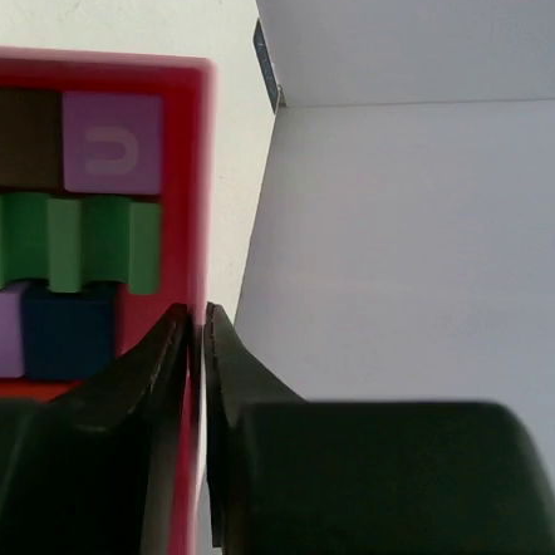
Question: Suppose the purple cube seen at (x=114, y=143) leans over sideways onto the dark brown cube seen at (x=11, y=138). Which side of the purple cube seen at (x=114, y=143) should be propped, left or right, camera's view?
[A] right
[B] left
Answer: B

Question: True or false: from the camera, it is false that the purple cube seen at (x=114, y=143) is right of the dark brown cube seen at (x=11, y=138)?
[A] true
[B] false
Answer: B

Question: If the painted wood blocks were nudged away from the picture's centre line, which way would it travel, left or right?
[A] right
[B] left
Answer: B

